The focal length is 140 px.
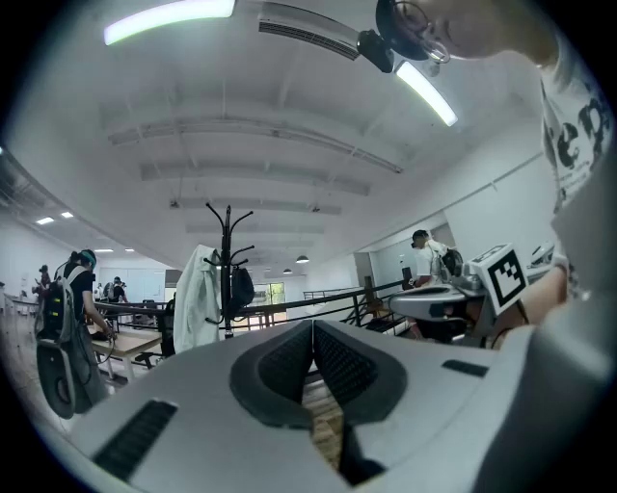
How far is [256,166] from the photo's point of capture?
275.1cm

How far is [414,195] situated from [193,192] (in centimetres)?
521.2

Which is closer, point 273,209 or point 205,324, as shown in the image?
point 205,324

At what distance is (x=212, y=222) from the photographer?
168.10 inches

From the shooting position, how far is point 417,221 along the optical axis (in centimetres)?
276.8

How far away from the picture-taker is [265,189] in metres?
3.498

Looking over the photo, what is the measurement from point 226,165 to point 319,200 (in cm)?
255.7

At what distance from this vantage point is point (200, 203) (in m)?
3.192

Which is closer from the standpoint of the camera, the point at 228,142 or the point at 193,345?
the point at 193,345

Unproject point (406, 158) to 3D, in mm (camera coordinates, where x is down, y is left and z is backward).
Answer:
(-1941, -2128, -2579)

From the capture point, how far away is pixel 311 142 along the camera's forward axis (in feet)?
7.033

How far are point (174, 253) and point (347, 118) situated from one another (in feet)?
19.864

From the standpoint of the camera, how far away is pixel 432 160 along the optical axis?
2.210m

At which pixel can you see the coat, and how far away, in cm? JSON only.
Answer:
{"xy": [198, 309], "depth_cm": 68.1}

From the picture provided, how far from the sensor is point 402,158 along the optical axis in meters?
2.584

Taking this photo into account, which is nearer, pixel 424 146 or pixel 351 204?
pixel 424 146

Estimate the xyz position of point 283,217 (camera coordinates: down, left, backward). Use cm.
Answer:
(-96.9, 86.7, -476.6)

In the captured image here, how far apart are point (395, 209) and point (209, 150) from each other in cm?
427.6
